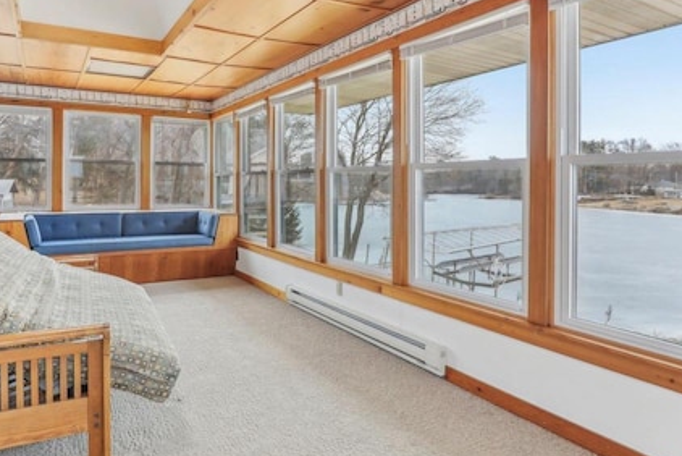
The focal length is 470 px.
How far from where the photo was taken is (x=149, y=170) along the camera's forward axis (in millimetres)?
6284

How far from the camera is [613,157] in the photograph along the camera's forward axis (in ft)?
7.13

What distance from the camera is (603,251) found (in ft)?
7.53

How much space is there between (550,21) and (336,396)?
2216 mm

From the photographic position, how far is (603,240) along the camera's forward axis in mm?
2291

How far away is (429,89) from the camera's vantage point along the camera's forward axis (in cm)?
319

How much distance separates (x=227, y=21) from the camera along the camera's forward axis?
3238 mm

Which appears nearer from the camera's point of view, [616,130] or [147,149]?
[616,130]

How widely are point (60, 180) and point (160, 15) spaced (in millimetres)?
3060

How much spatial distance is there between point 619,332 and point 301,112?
3.40 metres

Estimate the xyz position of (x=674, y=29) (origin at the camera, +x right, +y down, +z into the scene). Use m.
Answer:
(1.41, -0.85, 2.00)

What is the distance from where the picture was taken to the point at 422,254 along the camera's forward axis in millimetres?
3297

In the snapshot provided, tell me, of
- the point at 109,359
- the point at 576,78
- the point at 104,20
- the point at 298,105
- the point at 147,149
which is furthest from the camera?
the point at 147,149

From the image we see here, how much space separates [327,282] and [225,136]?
129 inches

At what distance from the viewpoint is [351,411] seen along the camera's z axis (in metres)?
2.51

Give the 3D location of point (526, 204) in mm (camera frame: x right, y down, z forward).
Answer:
(969, -133, 2536)

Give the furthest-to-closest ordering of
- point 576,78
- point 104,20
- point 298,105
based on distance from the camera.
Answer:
point 298,105 → point 104,20 → point 576,78

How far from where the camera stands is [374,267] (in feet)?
12.2

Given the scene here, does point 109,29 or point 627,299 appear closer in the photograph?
point 627,299

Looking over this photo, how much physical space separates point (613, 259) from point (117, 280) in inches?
116

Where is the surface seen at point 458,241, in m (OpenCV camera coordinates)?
(0.75, 0.08, 3.10)

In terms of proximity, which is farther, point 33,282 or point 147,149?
point 147,149

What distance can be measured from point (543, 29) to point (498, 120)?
1.90 ft
